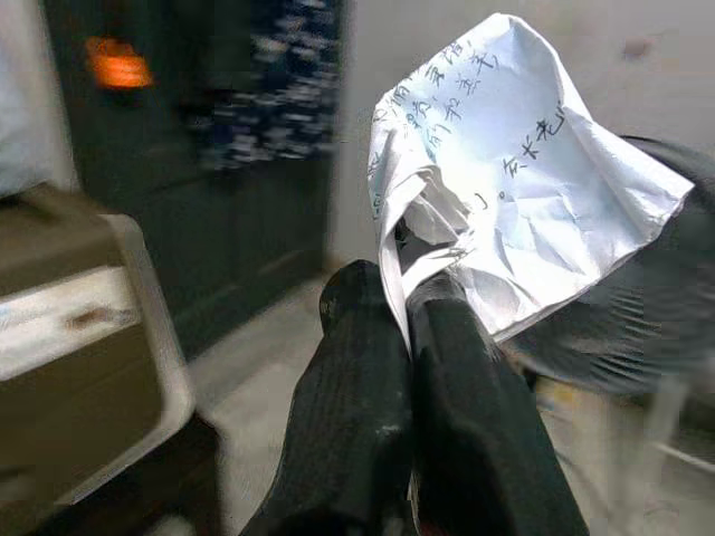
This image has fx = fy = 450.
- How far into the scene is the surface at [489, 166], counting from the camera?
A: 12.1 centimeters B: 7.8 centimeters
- A
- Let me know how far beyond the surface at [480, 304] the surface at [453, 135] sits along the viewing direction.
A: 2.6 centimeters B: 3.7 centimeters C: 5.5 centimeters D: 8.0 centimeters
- A
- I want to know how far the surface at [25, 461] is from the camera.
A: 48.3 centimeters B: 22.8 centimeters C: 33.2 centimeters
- C
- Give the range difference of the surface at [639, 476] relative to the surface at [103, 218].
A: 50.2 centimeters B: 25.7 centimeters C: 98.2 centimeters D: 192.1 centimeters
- A
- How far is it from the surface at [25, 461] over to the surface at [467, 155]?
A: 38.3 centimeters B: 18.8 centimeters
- A
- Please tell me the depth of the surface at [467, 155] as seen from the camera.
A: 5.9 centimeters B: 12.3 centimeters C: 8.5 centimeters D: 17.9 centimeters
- B
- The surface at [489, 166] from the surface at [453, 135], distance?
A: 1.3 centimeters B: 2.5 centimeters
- A
